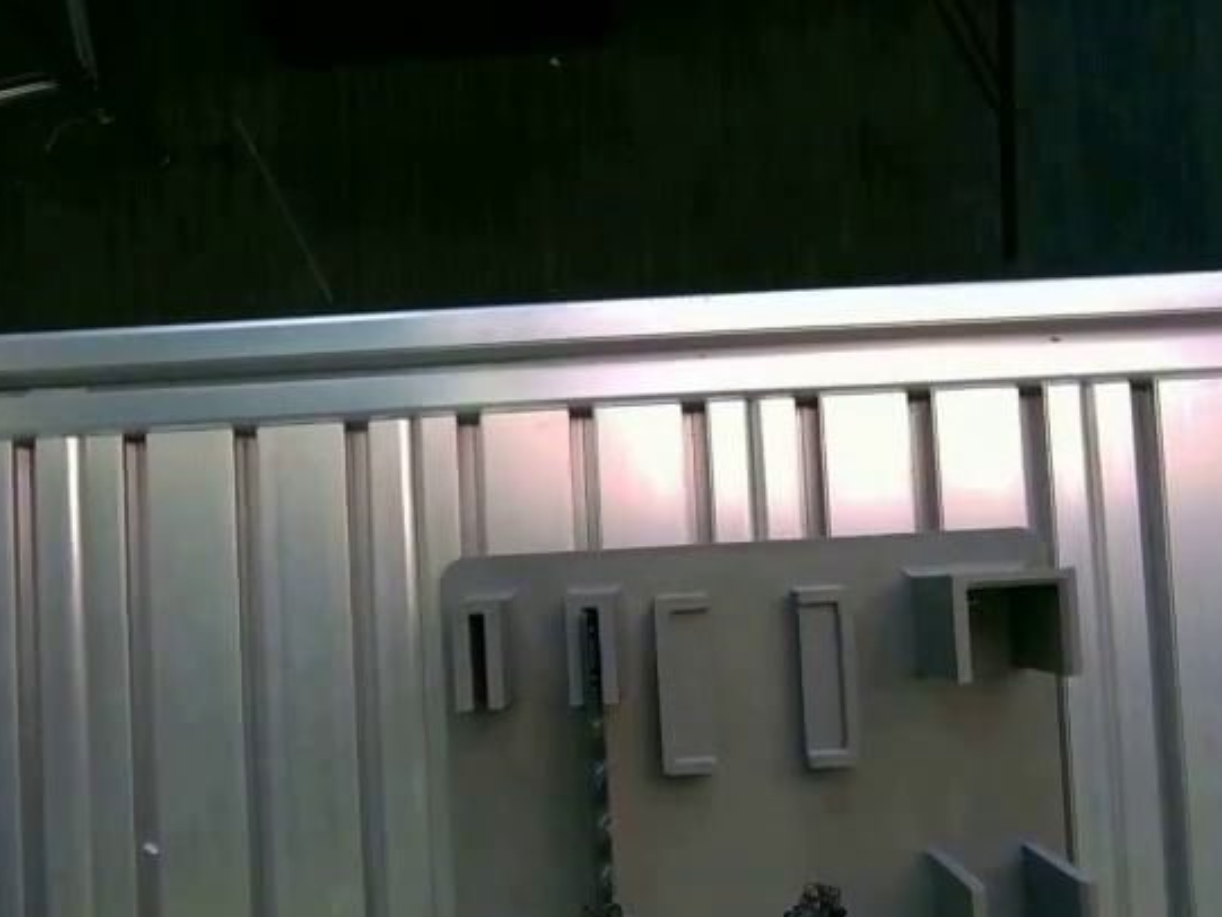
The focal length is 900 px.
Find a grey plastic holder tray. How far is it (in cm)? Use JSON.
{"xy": [712, 728], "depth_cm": 29.5}
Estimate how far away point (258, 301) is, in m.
1.09
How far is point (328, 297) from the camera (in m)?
1.09
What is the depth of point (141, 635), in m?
0.31
